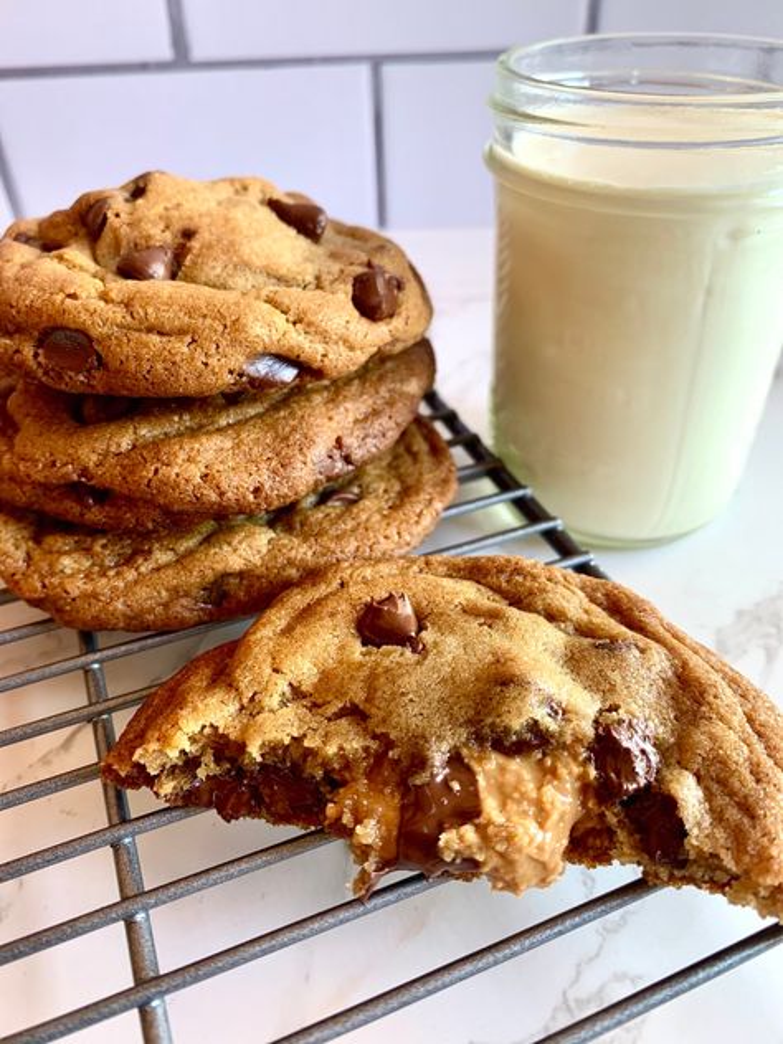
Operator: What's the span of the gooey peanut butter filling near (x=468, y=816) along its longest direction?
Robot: 3.8 cm
